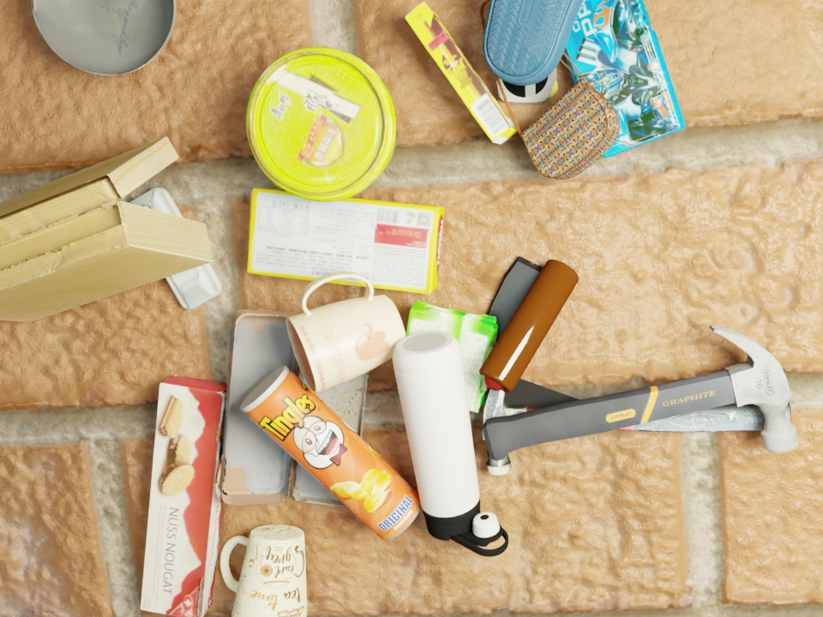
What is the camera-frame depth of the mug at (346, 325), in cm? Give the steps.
Edges: (293, 349), (397, 307)
True size across the line of sight ≈ 11.4 cm
Size in pixels = √((397 − 293)² + (349 − 307)²) = 112 px
Focal length ≈ 790 px
Distance = focal length × true size ÷ size in pixels = 790 × 11.4 ÷ 112 = 80.4 cm
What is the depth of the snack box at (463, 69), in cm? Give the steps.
Edges: (413, 8), (508, 139)
True size across the line of sight ≈ 16.3 cm
Size in pixels = √((508 − 413)² + (139 − 8)²) = 162 px
Distance = focal length × true size ÷ size in pixels = 790 × 16.3 ÷ 162 = 79.5 cm
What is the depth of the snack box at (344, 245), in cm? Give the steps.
Edges: (249, 231), (440, 250)
True size across the line of sight ≈ 20.4 cm
Size in pixels = √((440 − 249)² + (250 − 231)²) = 192 px
Distance = focal length × true size ÷ size in pixels = 790 × 20.4 ÷ 192 = 83.9 cm
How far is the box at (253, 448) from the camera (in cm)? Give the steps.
Edges: (271, 311), (271, 503)
True size across the line of sight ≈ 21.1 cm
Size in pixels = 503 − 311 = 192 px
Distance = focal length × true size ÷ size in pixels = 790 × 21.1 ÷ 192 = 86.8 cm
